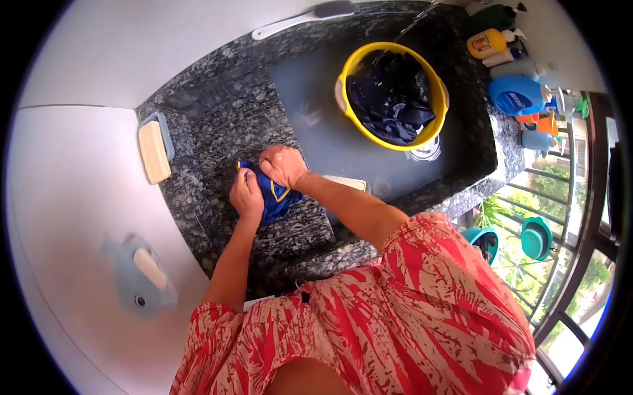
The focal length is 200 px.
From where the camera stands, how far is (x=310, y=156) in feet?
1.82

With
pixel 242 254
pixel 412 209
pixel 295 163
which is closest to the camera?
pixel 242 254

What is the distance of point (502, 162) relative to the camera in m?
0.41

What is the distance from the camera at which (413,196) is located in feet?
1.82

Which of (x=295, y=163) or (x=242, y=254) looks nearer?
(x=242, y=254)

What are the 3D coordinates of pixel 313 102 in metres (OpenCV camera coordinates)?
(-0.005, -0.250, 0.514)

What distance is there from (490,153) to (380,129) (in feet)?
1.25

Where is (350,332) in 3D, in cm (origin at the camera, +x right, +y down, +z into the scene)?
(3.2, 12.8, 15.3)

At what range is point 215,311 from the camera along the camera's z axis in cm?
24.7

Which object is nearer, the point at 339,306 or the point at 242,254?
the point at 339,306

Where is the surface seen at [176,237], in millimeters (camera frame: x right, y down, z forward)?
(-320, 100, 380)

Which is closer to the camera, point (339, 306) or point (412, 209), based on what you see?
point (339, 306)

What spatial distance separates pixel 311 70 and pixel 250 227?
442 mm

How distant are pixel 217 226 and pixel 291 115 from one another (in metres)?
0.37

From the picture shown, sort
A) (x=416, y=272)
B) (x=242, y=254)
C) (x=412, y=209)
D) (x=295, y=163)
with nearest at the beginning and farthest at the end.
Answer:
1. (x=416, y=272)
2. (x=242, y=254)
3. (x=295, y=163)
4. (x=412, y=209)

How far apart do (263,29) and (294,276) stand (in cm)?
56.0

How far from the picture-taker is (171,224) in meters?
0.38

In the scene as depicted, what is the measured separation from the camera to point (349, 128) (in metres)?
0.53

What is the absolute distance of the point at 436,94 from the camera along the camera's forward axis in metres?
0.46

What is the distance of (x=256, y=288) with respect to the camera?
453mm

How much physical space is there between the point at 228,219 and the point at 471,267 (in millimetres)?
525

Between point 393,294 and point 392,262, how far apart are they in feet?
0.13

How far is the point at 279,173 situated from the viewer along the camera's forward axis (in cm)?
41.3
